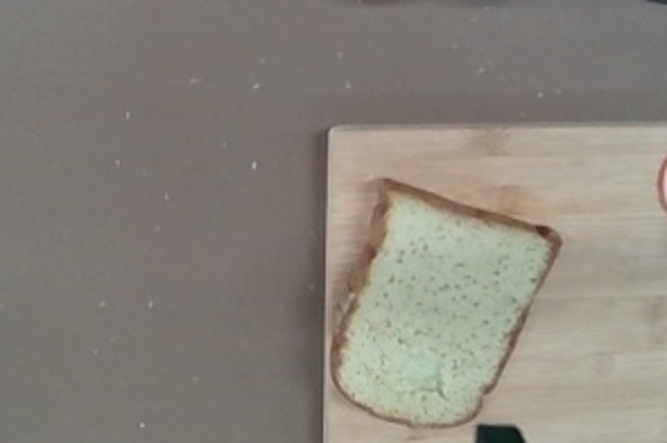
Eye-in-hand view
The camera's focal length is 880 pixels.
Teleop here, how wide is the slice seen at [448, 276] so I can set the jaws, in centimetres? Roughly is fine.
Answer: 11
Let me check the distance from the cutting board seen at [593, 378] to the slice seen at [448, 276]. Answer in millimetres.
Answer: 133
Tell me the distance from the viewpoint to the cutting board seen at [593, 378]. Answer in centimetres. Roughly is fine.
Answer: 56
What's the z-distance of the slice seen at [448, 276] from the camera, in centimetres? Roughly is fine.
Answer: 52
